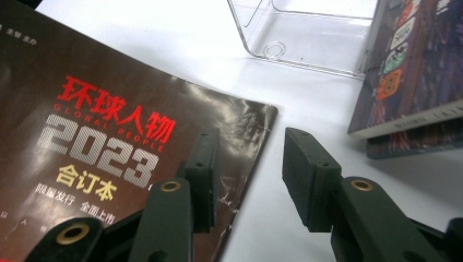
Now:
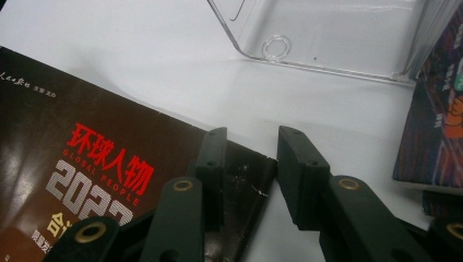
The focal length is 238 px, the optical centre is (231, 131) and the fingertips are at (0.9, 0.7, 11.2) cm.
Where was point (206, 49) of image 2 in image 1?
[221, 49]
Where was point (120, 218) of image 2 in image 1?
[145, 164]
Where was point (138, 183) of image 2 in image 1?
[160, 134]
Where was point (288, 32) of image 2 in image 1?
[284, 40]
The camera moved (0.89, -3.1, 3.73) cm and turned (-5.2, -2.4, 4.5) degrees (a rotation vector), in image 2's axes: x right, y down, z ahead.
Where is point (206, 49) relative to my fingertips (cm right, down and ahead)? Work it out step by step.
Same point in image 1: (221, 49)
Lens distortion: small
With the camera's turn undone = (221, 49) rotated by (5.2, 2.4, -4.5) degrees = (223, 25)
Disparity in y = 25 - 49 = -24 px
Pixels from centre = 25 - 131 = -106 px
Depth = (focal length · move down - pixels from centre · move ahead) / disparity = (238 · (-3.1) - (-106) · 3.73) / (-24) = (-737.8 - (-395.38)) / (-24) = -342.42 / (-24) = 14.3 cm
Right of the camera = (x - centre x) · depth / focal length = (206 - 231) · 14.3 / 238 = -1.5 cm
Down from the camera = (y - centre y) · depth / focal length = (49 - 131) · 14.3 / 238 = -4.9 cm
From the fingertips = (right, down, depth) - fingertips = (-1.5, -4.9, 14.3) - (0.9, 0.7, 11.2) = (-2.4, -5.6, 3.1) cm
Would closing now pinch that exact spot? no
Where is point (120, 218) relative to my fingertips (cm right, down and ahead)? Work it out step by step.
Same point in image 1: (145, 164)
Lens distortion: small
With the camera's turn undone = (145, 164) rotated by (5.2, 2.4, -4.5) degrees = (159, 148)
Disparity in y = 148 - 218 = -70 px
Pixels from centre = 148 - 131 = 17 px
Depth = (focal length · move down - pixels from centre · move ahead) / disparity = (238 · (-3.1) - 17 · 3.73) / (-70) = (-737.8 - 63.41) / (-70) = -801.21 / (-70) = 11.4 cm
Right of the camera = (x - centre x) · depth / focal length = (120 - 231) · 11.4 / 238 = -5.3 cm
Down from the camera = (y - centre y) · depth / focal length = (218 - 131) · 11.4 / 238 = 4.2 cm
From the fingertips = (right, down, depth) - fingertips = (-5.3, 4.2, 11.4) - (0.9, 0.7, 11.2) = (-6.2, 3.5, 0.2) cm
Would closing now pinch that exact spot? no
